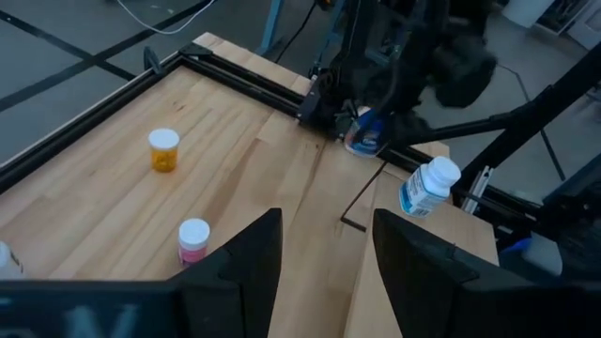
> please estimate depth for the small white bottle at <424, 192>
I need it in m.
The depth is 0.396 m.
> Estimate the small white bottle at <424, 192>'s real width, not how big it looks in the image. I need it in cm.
About 5.3 cm.
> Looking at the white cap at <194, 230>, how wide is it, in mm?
roughly 37 mm
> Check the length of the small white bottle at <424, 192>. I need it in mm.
I'd put the small white bottle at <424, 192> at 93 mm.
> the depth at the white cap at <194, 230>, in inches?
The depth is 15.6 in.
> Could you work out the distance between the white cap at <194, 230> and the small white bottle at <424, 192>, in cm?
Best guess: 30.4 cm.
